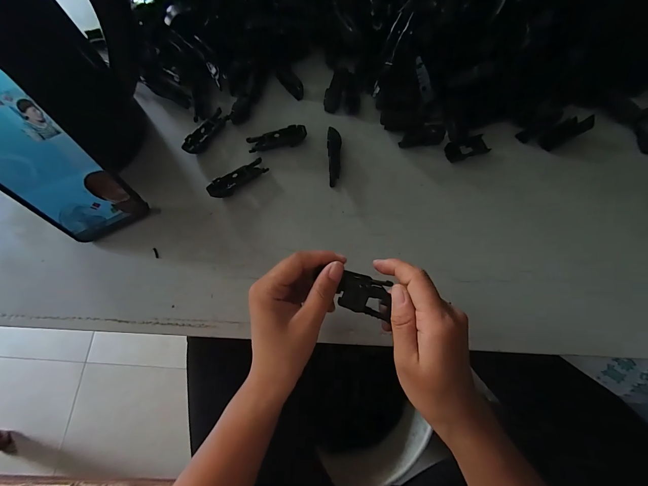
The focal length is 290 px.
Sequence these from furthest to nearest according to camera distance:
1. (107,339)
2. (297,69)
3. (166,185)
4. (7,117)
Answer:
(107,339) → (297,69) → (166,185) → (7,117)

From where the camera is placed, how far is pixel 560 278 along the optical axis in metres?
0.329

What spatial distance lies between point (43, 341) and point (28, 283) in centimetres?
79.1

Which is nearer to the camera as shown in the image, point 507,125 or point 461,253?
point 461,253

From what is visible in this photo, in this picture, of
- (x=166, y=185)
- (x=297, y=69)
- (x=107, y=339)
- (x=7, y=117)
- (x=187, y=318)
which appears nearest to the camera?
(x=7, y=117)

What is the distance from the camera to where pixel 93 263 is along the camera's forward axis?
1.048ft

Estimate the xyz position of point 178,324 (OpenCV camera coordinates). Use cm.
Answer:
(-15.2, 8.5, 30.1)

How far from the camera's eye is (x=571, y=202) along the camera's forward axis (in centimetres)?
35.6

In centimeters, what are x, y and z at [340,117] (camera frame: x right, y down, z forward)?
(2.2, -16.2, 37.4)

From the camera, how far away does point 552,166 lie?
367mm

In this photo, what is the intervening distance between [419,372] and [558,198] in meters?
0.311

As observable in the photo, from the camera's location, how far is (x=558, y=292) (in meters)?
0.321

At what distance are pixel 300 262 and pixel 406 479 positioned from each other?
40.9cm

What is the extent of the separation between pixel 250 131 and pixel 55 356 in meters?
0.979

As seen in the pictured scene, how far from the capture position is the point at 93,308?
304mm

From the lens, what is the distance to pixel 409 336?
0.212m

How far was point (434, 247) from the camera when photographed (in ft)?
1.106

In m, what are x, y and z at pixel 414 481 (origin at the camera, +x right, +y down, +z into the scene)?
(0.131, 0.348, 0.420)

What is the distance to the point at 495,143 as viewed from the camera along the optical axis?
0.366 meters

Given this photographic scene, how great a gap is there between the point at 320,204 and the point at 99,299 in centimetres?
26.1

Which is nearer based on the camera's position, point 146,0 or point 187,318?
point 187,318

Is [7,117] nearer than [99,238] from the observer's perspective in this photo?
Yes

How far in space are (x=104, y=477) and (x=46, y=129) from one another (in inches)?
31.86
